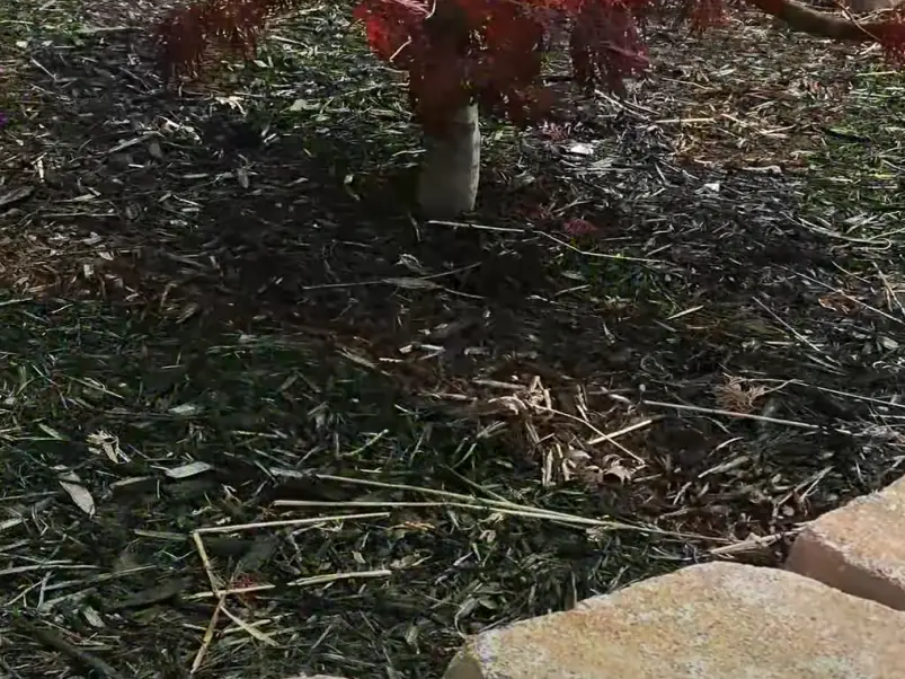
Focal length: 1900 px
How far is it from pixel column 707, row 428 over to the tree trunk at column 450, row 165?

Close to 0.55 m.

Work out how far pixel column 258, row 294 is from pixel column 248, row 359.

It comes to 0.14 m.

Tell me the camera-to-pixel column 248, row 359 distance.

Pixel column 248, row 359 sits about 2.16 m away.

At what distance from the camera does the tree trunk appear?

It's 2.46 m away.

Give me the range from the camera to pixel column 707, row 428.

It's 2.13 m away.

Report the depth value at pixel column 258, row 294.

Depth: 2.28 m.

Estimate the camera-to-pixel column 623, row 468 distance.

Approximately 2.07 m.

